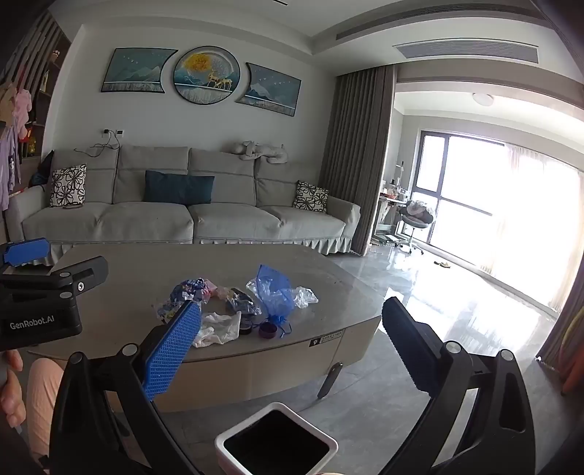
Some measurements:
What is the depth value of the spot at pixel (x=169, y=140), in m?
1.926
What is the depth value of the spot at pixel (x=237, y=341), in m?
0.482
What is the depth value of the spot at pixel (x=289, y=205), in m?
2.512
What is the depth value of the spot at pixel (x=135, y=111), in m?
1.608
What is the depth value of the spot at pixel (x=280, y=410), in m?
0.427
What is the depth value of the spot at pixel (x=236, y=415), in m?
0.609
